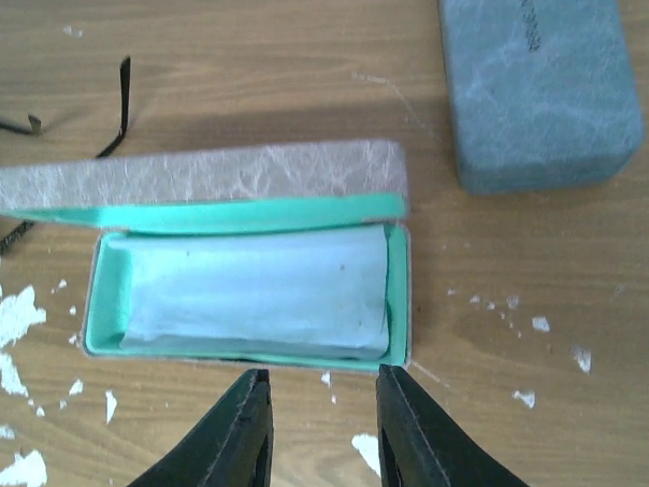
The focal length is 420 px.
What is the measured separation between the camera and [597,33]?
16.4 centimetres

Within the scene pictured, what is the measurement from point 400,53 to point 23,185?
0.18m

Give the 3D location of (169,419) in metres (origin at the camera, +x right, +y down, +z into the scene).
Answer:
(-0.077, 0.087, 0.206)

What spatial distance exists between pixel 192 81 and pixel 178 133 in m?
0.03

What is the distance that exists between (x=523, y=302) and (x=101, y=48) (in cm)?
29.3

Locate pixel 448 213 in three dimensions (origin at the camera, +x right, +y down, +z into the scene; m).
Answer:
(0.058, -0.014, 0.197)

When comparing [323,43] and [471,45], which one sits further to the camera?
[323,43]

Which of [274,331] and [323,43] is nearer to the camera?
[274,331]

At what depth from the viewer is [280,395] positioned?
0.20m

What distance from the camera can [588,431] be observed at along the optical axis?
16.5 centimetres

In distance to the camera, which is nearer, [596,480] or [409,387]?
[409,387]

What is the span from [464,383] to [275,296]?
0.310 ft

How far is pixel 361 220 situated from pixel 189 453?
14.2 centimetres

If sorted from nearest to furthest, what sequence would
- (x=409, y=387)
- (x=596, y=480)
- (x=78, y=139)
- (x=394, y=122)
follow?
(x=409, y=387) < (x=596, y=480) < (x=394, y=122) < (x=78, y=139)

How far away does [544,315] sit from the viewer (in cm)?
17.8

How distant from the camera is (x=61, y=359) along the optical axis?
228 millimetres

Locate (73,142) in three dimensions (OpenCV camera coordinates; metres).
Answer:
(-0.157, -0.063, 0.261)

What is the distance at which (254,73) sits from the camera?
240 mm

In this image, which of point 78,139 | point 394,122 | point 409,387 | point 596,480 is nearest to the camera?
point 409,387

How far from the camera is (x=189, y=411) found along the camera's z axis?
8.07 inches

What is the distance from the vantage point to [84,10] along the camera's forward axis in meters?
0.28

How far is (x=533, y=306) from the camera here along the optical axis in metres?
0.18

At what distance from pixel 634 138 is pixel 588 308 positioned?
0.07 m
